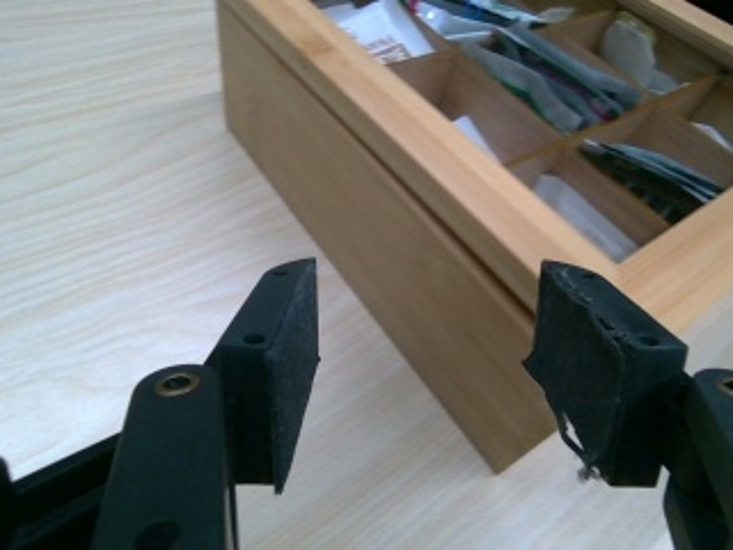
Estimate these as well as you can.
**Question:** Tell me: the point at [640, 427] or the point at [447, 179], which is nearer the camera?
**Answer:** the point at [640, 427]

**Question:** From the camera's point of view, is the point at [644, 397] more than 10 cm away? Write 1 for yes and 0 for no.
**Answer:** 0

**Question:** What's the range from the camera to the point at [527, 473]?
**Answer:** 19.1 cm

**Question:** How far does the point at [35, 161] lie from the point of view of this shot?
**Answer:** 25.0 cm

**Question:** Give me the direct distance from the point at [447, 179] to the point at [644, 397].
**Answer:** 8.8 cm

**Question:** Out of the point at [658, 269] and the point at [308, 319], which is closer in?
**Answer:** the point at [308, 319]

